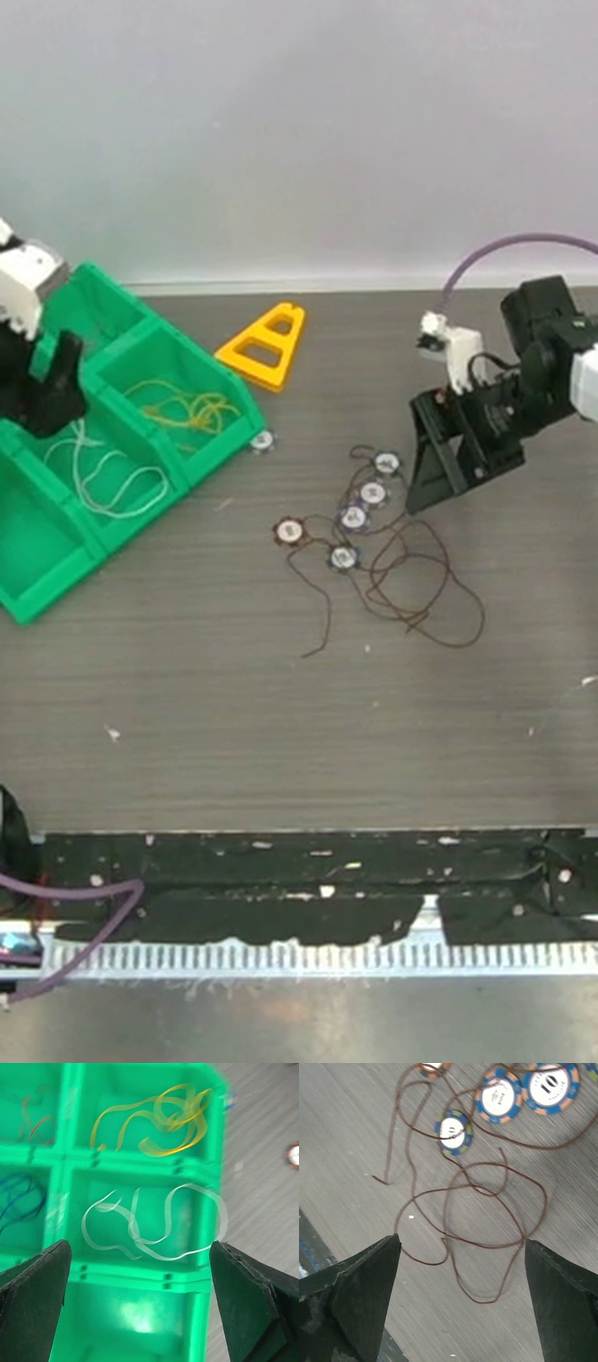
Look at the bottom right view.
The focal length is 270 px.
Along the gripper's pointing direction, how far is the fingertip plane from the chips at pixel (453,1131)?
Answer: 13.0 centimetres
